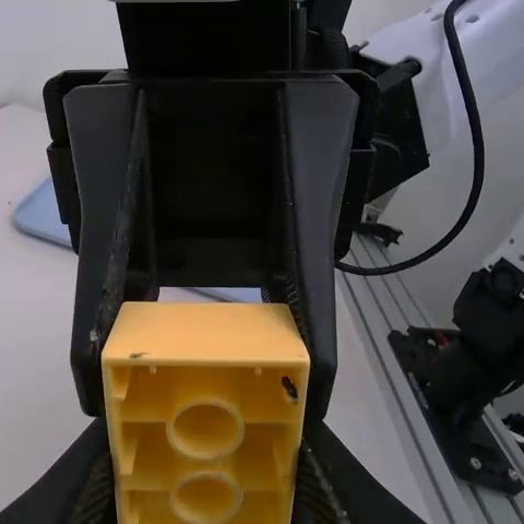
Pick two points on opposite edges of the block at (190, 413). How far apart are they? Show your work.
Physical size ≈ 3.1 cm
Opposite edges: (106, 413), (302, 413)
Size in the image = 302 - 106 = 196 px
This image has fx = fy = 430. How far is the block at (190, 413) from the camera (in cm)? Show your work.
Depth = focal length · physical size / size in the image = 430 · 3.1 / 196 = 6.8 cm
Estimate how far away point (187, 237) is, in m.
0.139
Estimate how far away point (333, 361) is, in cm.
6.8
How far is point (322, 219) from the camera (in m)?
0.082
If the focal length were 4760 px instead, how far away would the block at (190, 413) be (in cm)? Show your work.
Depth = focal length · physical size / size in the image = 4760 · 3.1 / 196 = 75.3 cm
